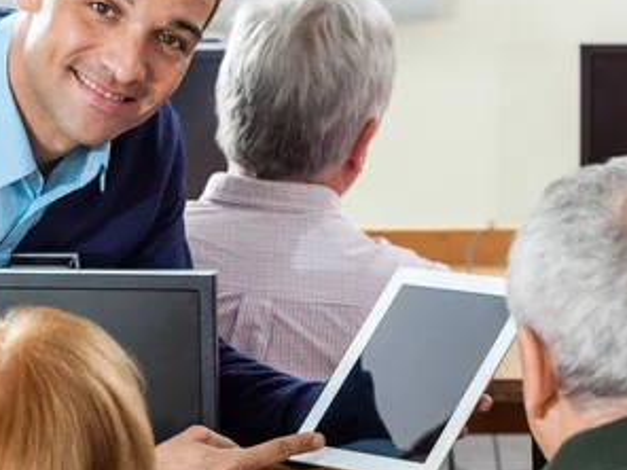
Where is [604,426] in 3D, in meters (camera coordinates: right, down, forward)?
(0.21, 0.14, 1.07)

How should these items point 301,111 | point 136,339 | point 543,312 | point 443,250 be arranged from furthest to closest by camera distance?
point 443,250 → point 301,111 → point 136,339 → point 543,312

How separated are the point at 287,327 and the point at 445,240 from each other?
1.69 meters

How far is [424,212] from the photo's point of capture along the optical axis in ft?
13.2

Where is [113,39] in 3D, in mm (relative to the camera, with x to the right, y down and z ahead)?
(-217, -212, 1599)

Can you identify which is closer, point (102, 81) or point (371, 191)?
point (102, 81)

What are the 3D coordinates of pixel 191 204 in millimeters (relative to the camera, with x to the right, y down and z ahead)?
(-184, -46, 2219)

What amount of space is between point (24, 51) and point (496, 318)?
1.97ft

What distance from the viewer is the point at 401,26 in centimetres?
394

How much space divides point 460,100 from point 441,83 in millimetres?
69

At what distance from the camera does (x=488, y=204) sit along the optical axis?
13.1 feet

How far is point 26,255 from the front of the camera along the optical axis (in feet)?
5.48

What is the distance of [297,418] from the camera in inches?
66.9

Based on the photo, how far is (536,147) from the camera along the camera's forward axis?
3.97m

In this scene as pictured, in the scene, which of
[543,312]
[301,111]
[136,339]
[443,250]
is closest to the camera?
[543,312]

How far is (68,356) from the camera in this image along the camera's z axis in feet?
3.72

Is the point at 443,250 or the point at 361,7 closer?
the point at 361,7

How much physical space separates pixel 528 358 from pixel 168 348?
1.54ft

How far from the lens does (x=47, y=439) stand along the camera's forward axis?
3.54 feet

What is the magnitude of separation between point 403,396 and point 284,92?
2.11 ft

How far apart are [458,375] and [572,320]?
1.60ft

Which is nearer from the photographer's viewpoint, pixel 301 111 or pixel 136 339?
pixel 136 339

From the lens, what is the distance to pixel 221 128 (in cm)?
219
